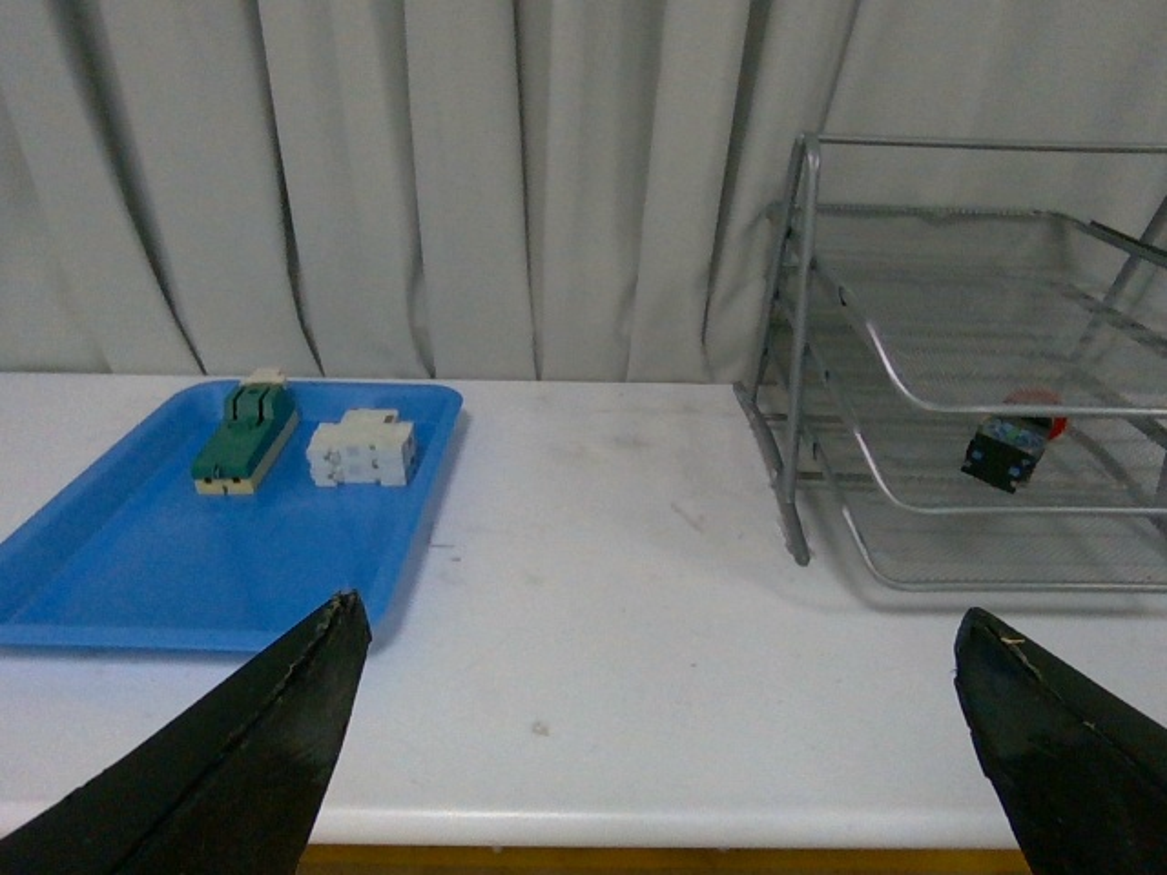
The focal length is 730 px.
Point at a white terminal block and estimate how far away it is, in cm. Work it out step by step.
Location: (363, 451)
Edges: (309, 447), (416, 447)
Size in pixels = 416 − 309 = 107 px
Actual size ≈ 8.4 cm
Distance = focal length × actual size / size in pixels = 730 × 8.4 / 107 = 57.3 cm
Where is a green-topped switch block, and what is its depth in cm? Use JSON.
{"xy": [243, 432], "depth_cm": 60.1}
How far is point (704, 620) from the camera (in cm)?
46.9
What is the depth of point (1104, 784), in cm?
7.4
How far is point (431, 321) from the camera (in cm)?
71.5
